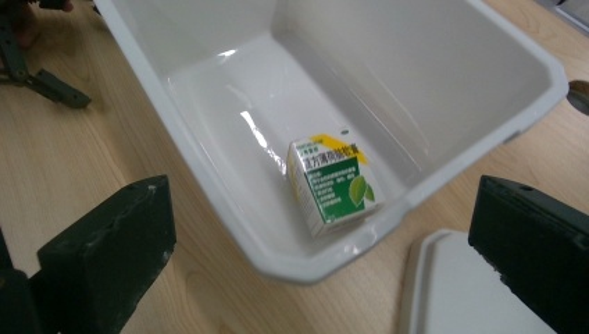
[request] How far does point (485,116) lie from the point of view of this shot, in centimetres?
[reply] It's about 20.2 centimetres away.
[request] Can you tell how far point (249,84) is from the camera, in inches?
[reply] The depth is 11.6 inches.
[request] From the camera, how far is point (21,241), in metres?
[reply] 0.224 metres from the camera.
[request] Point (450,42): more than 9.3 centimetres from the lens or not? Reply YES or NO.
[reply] YES
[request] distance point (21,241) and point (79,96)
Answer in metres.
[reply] Around 0.122 metres.
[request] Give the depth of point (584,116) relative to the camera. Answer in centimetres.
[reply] Around 30.0 centimetres.
